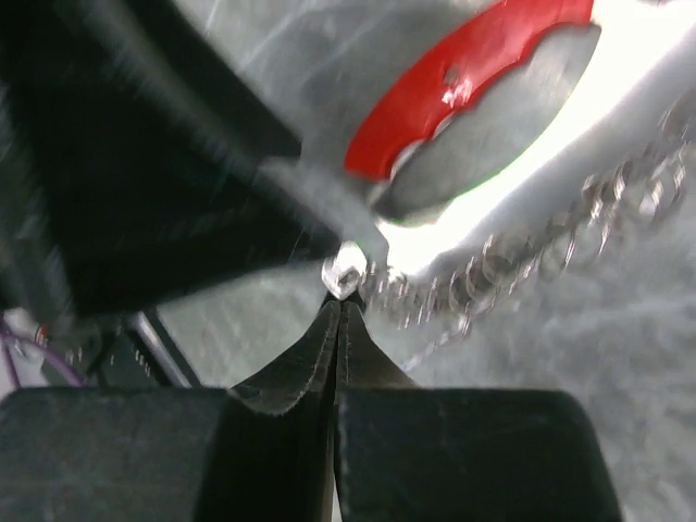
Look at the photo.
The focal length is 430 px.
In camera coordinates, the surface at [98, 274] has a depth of 0.105 m.
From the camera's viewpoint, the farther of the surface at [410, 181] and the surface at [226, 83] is the surface at [410, 181].
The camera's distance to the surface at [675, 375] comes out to 0.157 m.
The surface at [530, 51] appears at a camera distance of 0.161 m.
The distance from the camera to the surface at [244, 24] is 0.227 m.
